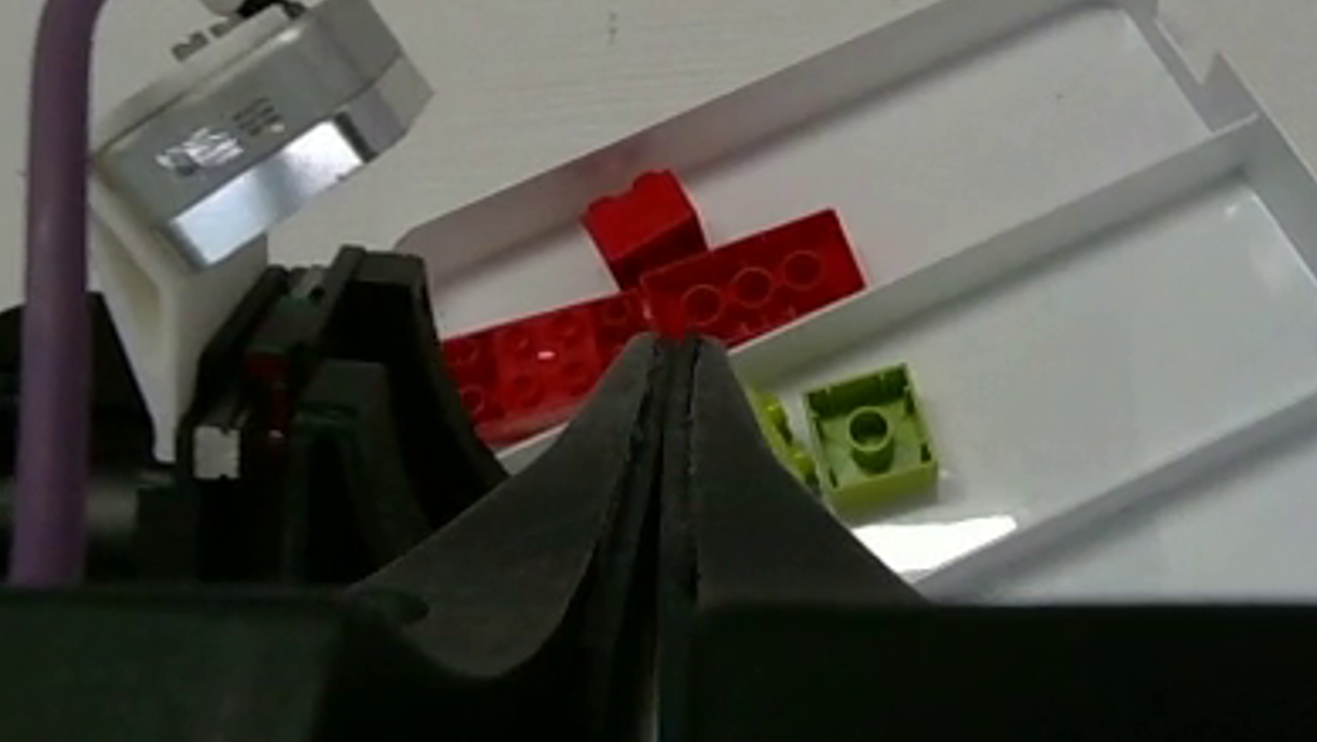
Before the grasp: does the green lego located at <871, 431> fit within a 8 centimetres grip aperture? yep
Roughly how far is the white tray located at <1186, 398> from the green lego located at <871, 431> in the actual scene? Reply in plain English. The real-world distance between the white tray located at <1186, 398> and the green lego located at <871, 431> is approximately 9.3 centimetres.
